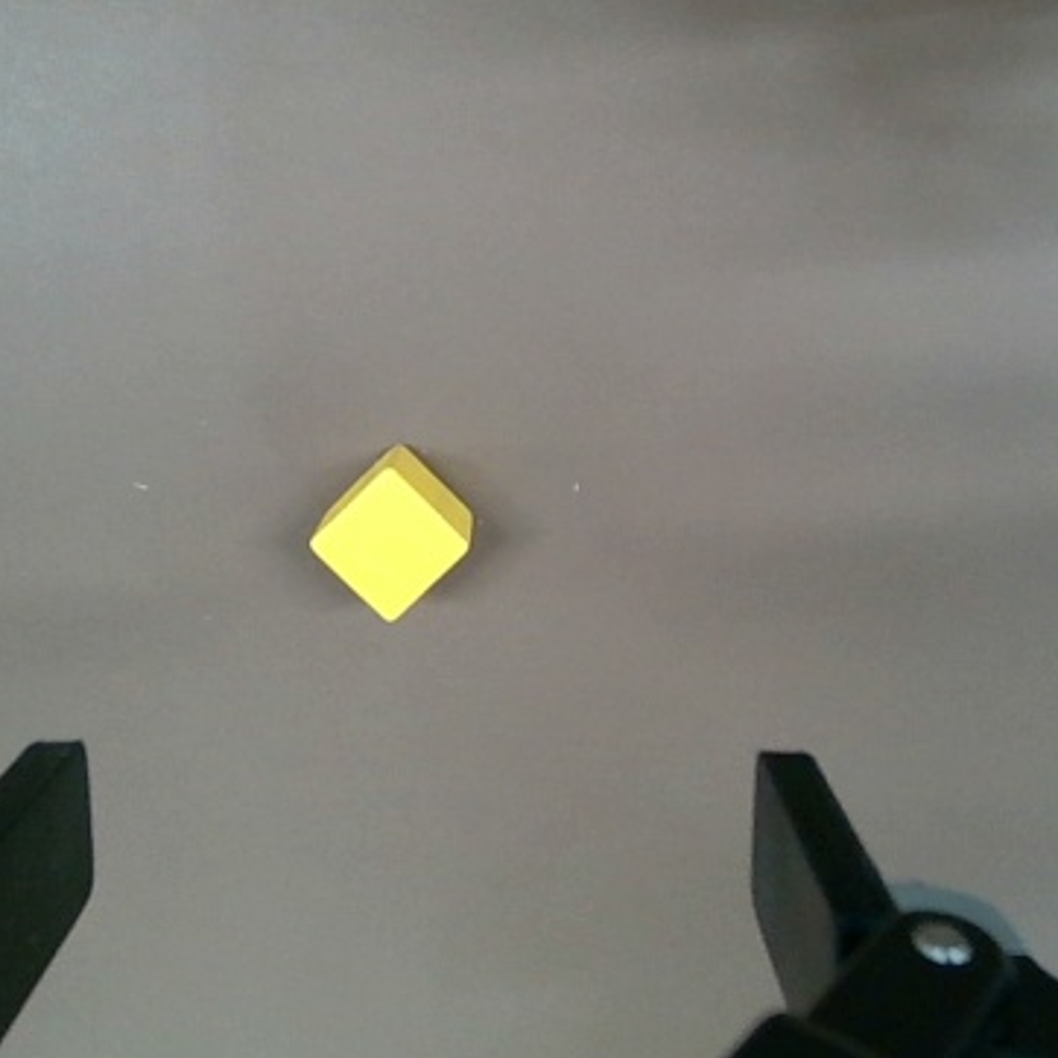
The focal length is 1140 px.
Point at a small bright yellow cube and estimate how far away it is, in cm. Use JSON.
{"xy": [398, 524], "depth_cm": 46.4}
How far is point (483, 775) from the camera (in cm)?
53.9
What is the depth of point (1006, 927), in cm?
54.7
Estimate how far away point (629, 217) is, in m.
0.50
